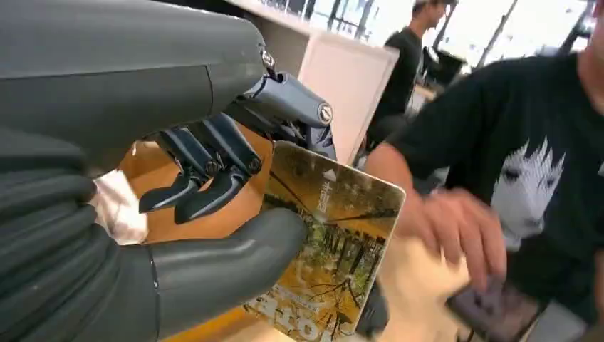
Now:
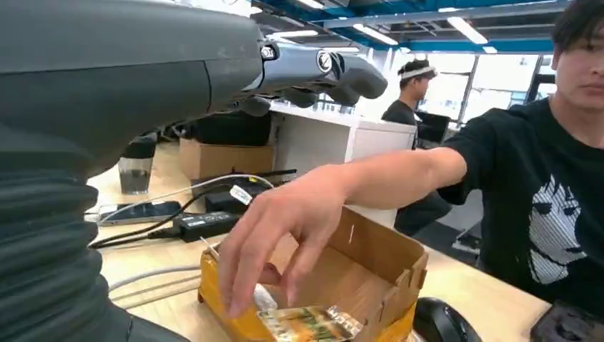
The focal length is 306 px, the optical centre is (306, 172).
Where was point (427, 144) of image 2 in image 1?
[432, 83]
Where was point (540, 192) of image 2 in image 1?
[518, 156]
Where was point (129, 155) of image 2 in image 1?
hidden
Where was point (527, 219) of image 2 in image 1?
[493, 183]
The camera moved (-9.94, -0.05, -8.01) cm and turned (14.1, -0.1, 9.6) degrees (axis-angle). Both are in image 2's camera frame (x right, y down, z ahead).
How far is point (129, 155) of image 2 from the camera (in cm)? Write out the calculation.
In image 1: hidden, so can't triangulate
Estimated depth ≈ 71.4 cm
